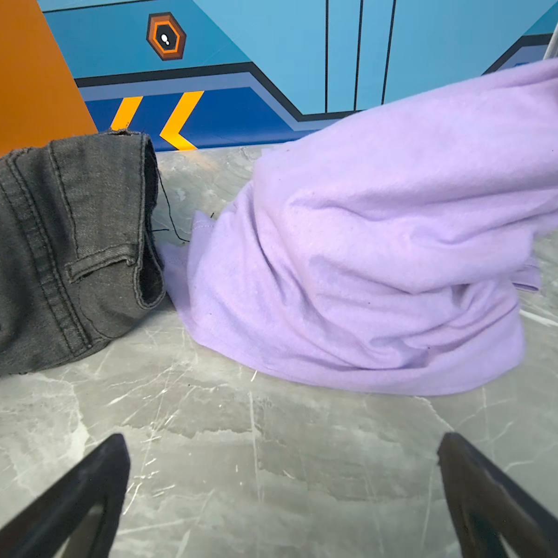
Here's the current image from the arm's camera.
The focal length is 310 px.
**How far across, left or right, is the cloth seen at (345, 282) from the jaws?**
right: 3.7 centimeters

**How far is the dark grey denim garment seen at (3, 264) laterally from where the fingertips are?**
left: 15.8 centimeters

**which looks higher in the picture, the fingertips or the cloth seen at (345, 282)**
the cloth seen at (345, 282)

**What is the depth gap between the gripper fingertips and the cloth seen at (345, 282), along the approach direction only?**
roughly 9.7 centimeters

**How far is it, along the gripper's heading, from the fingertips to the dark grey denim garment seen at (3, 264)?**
roughly 10.1 centimeters

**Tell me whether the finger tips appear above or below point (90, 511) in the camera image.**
above

